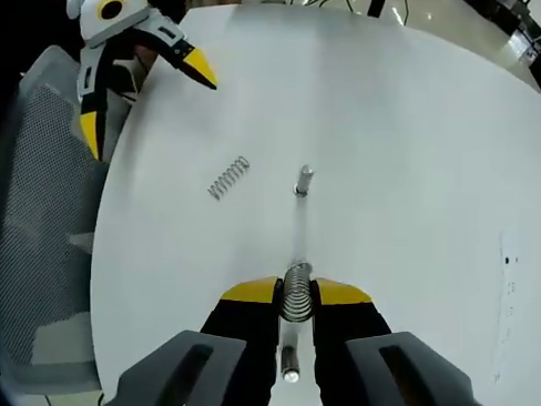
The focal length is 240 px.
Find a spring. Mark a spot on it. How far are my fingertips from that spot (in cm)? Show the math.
Where the fingertips would meet: at (298, 285), depth ≈ 12.5 cm
Spring: at (234, 172), depth ≈ 25.0 cm
Forward = object depth − fingertip depth = 25.0 − 12.5 = 12.5 cm
Right of the fingertips ≈ -6.6 cm
Down from the fingertips ≈ -6.8 cm
Distance = √(forward² + right² + down²) = √(12.5² + (-6.6)² + (-6.8)²) = 15.7 cm
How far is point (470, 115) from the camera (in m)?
0.314
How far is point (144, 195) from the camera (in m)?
0.234
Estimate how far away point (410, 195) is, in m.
0.254
